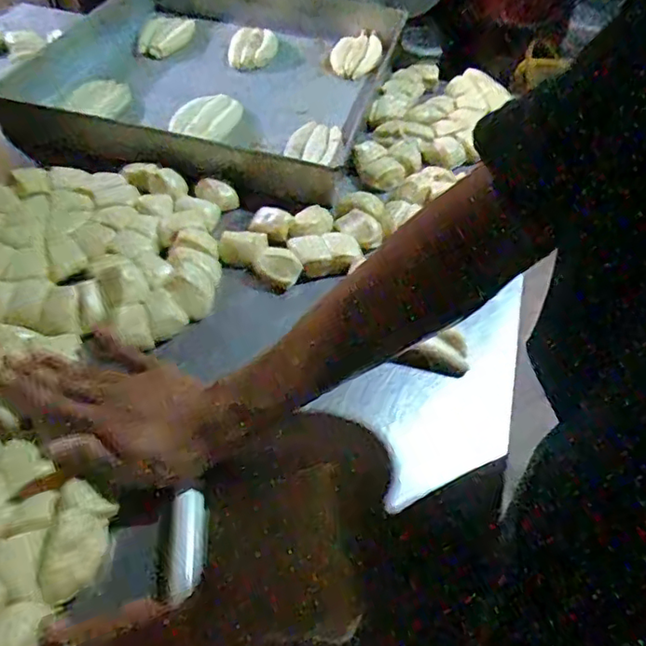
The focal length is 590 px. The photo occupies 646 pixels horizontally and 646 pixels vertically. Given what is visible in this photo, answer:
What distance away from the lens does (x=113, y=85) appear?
31.00 inches

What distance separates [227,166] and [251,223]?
0.071 metres

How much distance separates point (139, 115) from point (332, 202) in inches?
14.12

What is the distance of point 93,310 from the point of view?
0.535m

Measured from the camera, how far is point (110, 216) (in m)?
0.608

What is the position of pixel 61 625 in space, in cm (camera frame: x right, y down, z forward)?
(-16.4, 18.8, 37.6)

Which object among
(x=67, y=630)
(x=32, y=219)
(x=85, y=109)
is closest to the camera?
(x=67, y=630)

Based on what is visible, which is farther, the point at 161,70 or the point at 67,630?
the point at 161,70

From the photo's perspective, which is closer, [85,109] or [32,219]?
[32,219]

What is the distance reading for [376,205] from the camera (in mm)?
657

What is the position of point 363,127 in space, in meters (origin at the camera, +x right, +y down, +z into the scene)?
(0.052, -0.258, 0.758)

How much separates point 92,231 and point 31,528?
29.8cm

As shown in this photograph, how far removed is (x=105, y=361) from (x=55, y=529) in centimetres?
14.2

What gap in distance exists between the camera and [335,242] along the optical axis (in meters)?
0.621

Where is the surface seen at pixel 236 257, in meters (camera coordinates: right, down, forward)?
(-0.088, -0.067, 0.591)

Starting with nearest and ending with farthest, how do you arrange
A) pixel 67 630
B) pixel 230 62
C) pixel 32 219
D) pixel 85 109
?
pixel 67 630, pixel 32 219, pixel 85 109, pixel 230 62

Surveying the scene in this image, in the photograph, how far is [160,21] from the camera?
900 millimetres

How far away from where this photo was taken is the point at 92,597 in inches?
15.33

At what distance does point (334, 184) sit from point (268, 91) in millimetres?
305

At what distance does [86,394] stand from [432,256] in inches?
11.00

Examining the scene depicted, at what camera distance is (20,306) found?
1.753ft

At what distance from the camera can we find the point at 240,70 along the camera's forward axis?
2.873ft

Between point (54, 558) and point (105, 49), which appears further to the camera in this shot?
point (105, 49)
